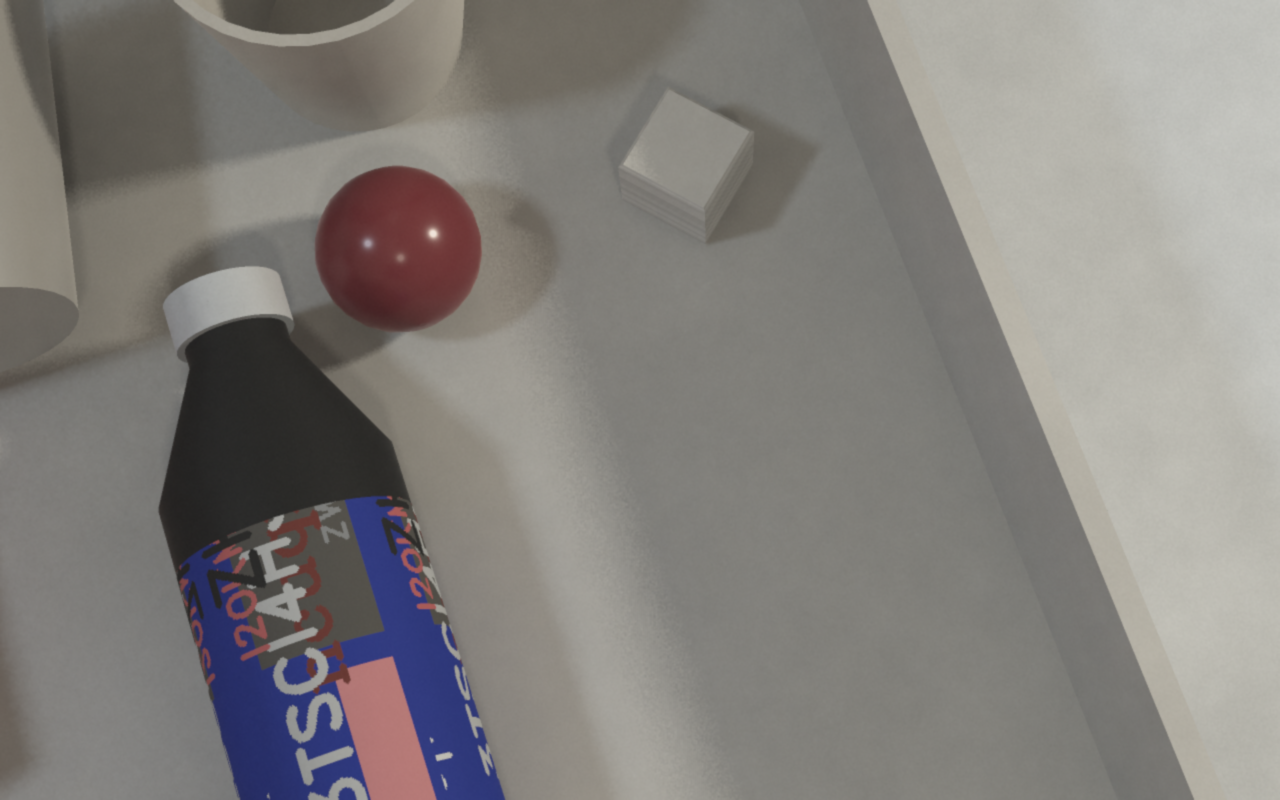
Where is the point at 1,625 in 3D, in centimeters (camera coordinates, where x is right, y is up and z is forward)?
(-16.5, -5.8, 49.6)

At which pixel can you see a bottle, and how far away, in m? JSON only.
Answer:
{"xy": [306, 570], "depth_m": 0.437}

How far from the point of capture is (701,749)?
0.481 meters

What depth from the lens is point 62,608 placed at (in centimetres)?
49.7

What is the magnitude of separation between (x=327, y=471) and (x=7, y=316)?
92 mm

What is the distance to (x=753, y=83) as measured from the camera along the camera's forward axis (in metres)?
0.527

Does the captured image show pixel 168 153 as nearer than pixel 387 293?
No

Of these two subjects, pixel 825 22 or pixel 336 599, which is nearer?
pixel 336 599

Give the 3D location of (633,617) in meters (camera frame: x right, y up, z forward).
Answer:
(-0.002, -0.055, 0.490)

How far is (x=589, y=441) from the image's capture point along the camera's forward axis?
503 mm

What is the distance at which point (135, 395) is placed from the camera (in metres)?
0.510

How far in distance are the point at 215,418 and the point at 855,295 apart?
0.558ft

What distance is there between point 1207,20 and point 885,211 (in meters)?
0.107

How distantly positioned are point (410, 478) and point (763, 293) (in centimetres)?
10.5

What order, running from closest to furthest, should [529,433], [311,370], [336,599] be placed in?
[336,599] < [311,370] < [529,433]

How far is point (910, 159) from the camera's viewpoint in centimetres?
46.4

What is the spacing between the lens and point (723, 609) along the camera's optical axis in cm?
49.0

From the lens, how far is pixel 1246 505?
1.624 ft
